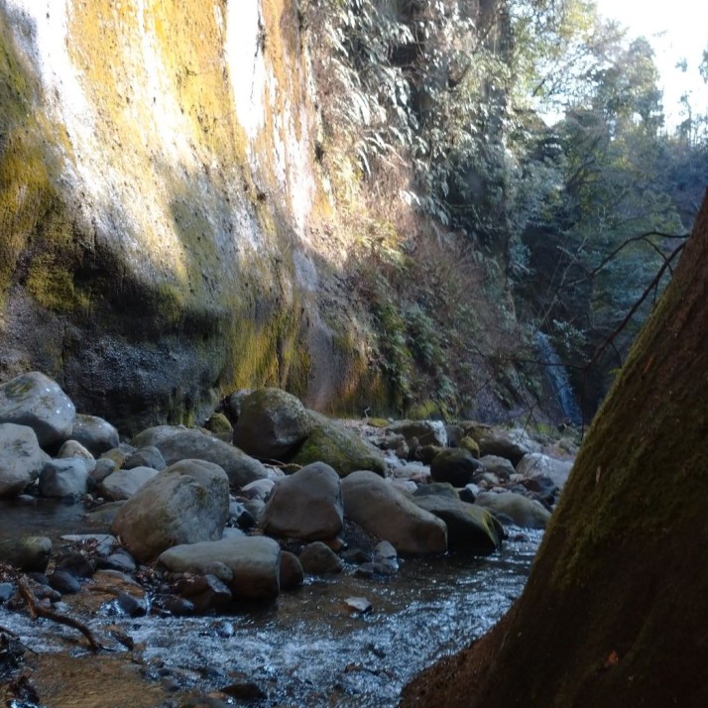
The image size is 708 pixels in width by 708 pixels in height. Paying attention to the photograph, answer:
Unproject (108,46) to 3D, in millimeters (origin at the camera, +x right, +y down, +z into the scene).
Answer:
(-2056, -2574, 7950)

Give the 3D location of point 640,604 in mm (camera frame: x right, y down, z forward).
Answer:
(446, 391, 1460)

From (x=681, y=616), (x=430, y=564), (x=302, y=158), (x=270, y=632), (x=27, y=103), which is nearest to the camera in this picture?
(x=681, y=616)

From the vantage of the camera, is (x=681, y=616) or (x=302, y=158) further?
(x=302, y=158)

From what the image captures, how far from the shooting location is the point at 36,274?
6.59 m

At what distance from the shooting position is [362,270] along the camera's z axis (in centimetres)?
1516

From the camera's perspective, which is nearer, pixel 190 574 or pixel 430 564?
pixel 190 574

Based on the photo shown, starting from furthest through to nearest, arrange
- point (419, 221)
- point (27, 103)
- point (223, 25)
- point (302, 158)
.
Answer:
point (419, 221) > point (302, 158) > point (223, 25) > point (27, 103)

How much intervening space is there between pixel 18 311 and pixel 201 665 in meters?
4.01

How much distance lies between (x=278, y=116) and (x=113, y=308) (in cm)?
603

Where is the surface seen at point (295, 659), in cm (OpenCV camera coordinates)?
(-21, 111, 336)

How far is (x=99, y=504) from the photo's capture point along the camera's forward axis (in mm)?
5527

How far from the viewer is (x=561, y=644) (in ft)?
5.45

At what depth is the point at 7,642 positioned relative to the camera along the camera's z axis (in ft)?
10.1

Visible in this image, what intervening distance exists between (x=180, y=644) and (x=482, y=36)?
18.2 m

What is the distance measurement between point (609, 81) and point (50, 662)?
26.8m

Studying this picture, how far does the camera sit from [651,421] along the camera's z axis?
5.59 ft

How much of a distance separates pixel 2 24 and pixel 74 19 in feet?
3.70

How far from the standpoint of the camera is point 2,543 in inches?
162

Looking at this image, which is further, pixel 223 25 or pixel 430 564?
pixel 223 25

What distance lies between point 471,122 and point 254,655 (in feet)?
57.3

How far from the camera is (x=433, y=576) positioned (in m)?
5.06

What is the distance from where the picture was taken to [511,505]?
23.3 feet
